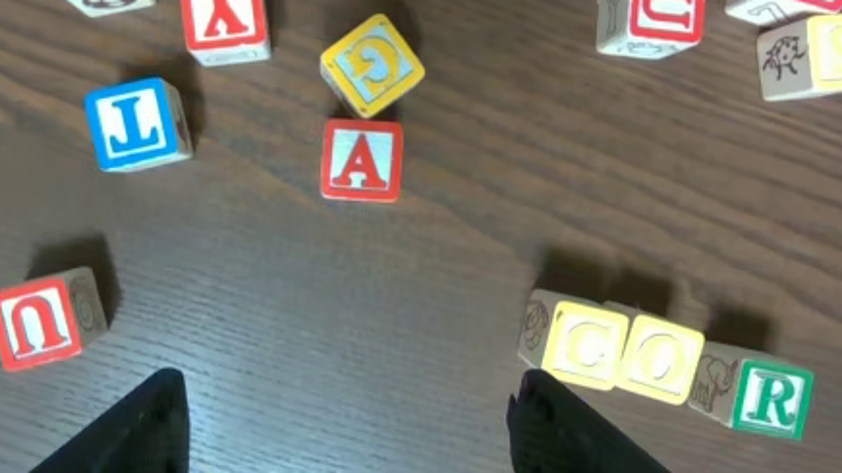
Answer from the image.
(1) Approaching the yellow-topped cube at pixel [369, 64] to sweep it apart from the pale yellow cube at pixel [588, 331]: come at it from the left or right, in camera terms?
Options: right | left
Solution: right
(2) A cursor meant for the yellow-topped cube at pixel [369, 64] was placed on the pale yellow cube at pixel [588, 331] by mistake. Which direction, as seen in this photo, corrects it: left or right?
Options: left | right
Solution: left
